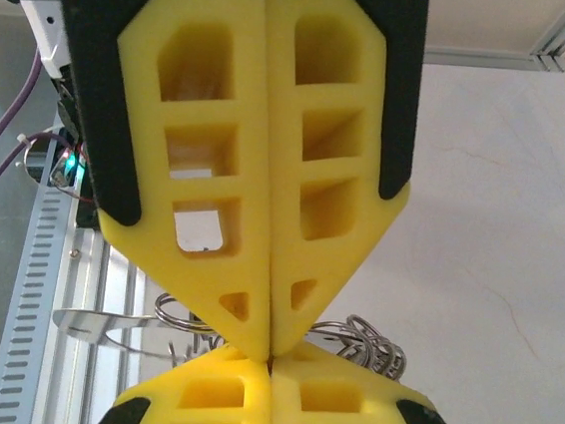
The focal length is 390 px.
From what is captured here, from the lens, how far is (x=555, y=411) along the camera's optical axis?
41.3cm

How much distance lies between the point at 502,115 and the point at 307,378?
2.252 ft

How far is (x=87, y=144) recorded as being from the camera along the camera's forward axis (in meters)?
0.051

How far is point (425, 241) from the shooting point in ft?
1.606

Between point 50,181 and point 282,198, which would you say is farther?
point 50,181

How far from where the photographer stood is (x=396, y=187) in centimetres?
6.7

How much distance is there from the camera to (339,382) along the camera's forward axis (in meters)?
0.071

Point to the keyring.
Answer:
(181, 315)

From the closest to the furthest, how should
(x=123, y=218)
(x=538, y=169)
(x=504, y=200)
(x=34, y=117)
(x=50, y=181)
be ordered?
(x=123, y=218), (x=50, y=181), (x=34, y=117), (x=504, y=200), (x=538, y=169)

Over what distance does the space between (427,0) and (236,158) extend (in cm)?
3.7

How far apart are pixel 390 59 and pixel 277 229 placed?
0.032 m

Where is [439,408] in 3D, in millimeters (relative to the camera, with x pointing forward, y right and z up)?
(393, 157, -196)

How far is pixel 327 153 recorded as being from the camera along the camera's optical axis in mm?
72

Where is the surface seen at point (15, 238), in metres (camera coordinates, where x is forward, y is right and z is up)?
(0.402, -0.284, -0.029)

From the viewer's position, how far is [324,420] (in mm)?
59

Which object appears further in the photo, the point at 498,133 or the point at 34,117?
the point at 498,133

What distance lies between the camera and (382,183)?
0.215 ft
